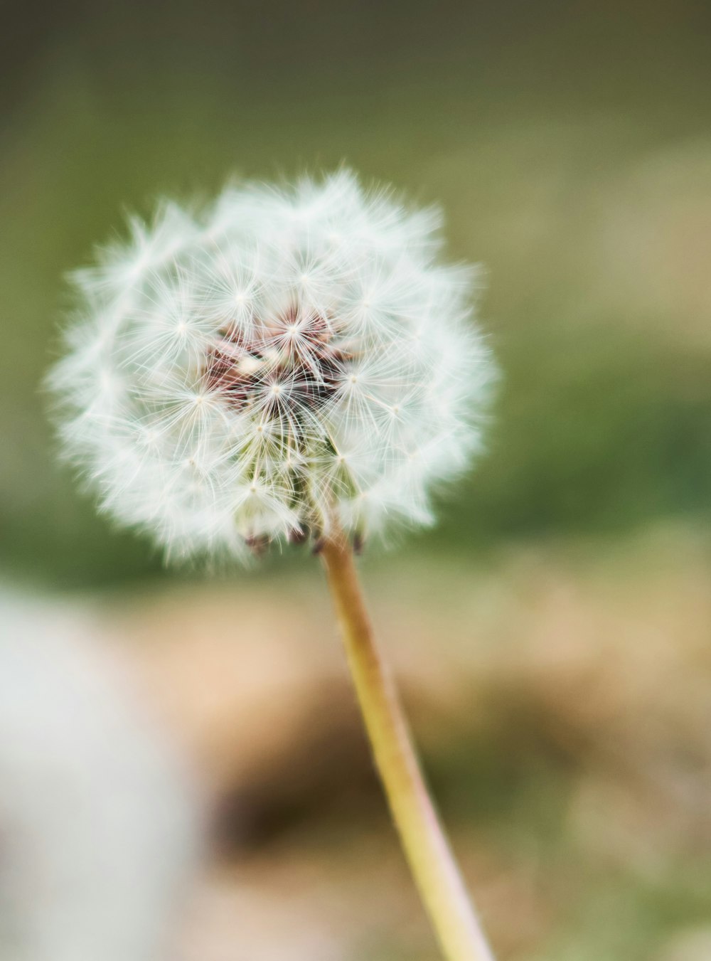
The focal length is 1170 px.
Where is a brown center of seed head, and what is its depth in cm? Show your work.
Position in the image: (278, 365)
Endpoints: (205, 371), (350, 356)
Size in pixels = √((350 − 205)² + (371 − 356)²) = 146 px
Physical size ≈ 1.3 cm
Distance = focal length × physical size / size in pixels = 1170 × 1.3 / 146 = 10.4 cm
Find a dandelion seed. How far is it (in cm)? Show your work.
Position in the image: (274, 367)
Endpoints: (62, 410), (473, 328)
Size in pixels = √((473 − 62)² + (410 − 328)²) = 419 px
Physical size ≈ 3.9 cm
Distance = focal length × physical size / size in pixels = 1170 × 3.9 / 419 = 10.9 cm
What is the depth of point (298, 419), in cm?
10.2
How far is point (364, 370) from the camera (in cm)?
10.4
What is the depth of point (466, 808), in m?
0.139
